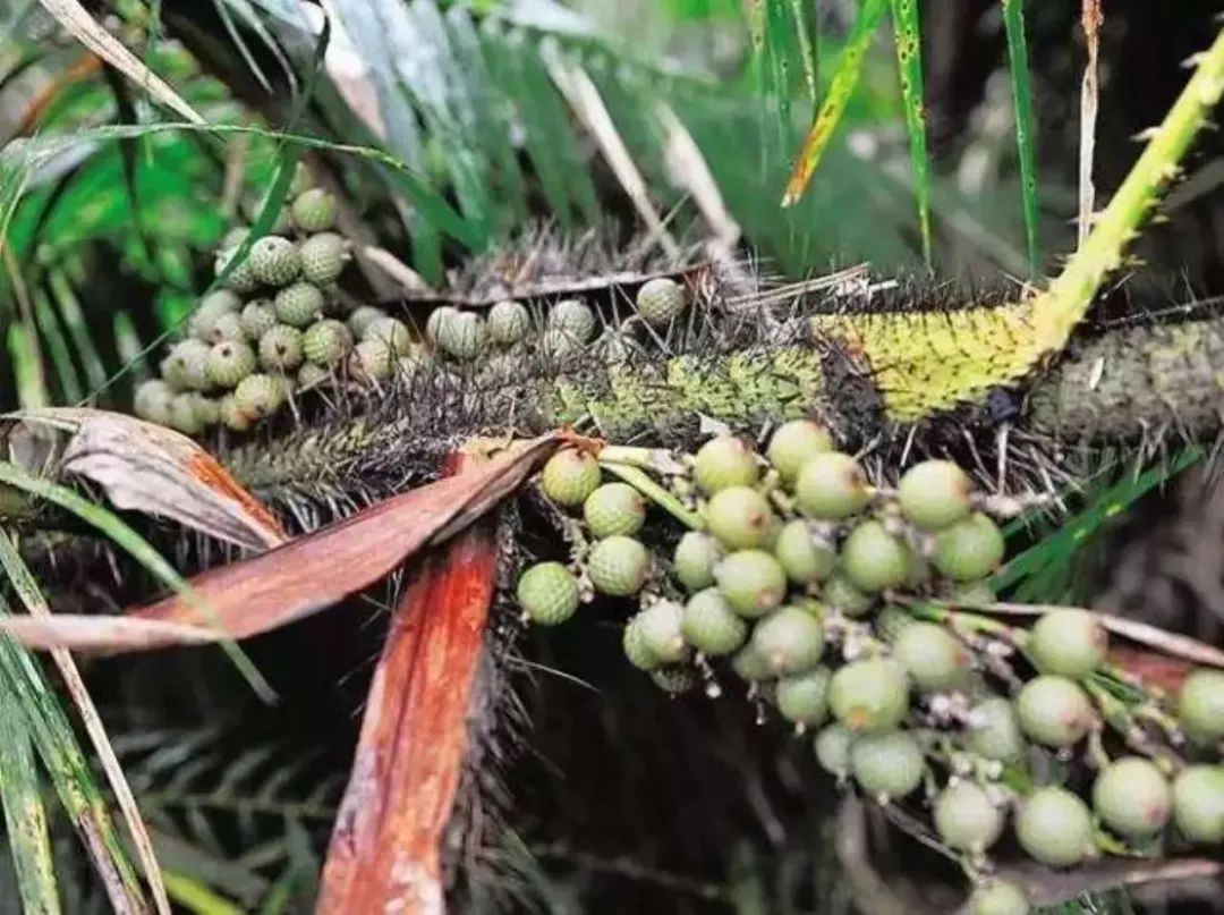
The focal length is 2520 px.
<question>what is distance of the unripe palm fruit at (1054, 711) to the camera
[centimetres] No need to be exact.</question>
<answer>48 centimetres</answer>
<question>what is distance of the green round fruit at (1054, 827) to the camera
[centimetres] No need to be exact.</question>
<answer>48 centimetres</answer>
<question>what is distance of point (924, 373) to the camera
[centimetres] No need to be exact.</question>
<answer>54 centimetres</answer>
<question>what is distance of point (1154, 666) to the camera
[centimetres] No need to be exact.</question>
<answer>49 centimetres</answer>
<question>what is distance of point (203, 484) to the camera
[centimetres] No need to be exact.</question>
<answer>55 centimetres</answer>
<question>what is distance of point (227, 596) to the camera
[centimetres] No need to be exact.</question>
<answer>53 centimetres</answer>
